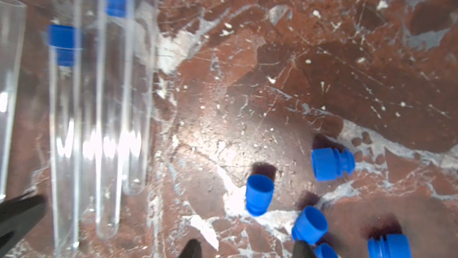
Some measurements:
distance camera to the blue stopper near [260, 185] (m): 0.145
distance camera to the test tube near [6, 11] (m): 0.158
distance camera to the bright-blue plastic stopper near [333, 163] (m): 0.130
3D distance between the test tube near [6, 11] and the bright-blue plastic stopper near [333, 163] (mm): 210
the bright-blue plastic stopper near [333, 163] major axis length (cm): 2.1
